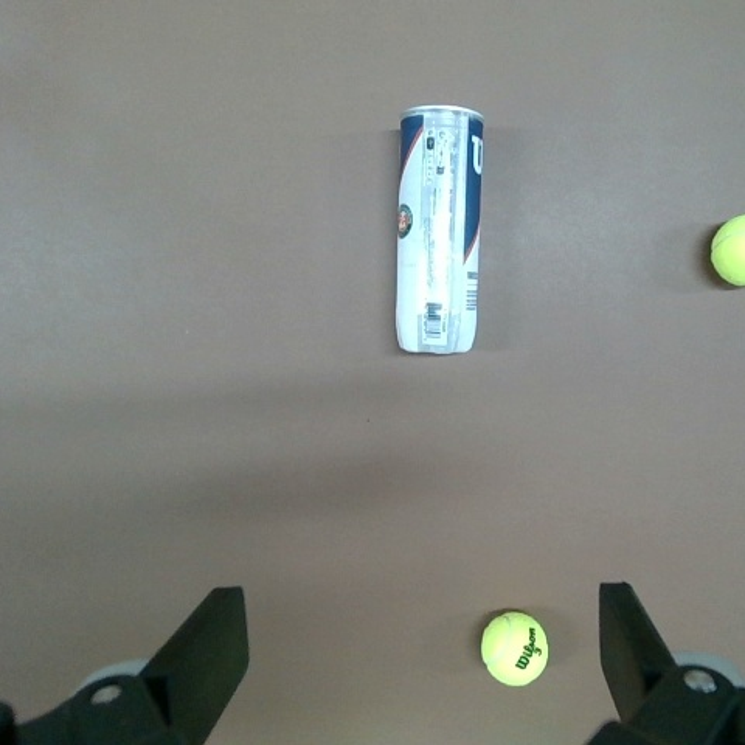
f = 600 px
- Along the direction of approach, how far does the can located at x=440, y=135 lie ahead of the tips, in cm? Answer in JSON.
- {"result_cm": 36.2}
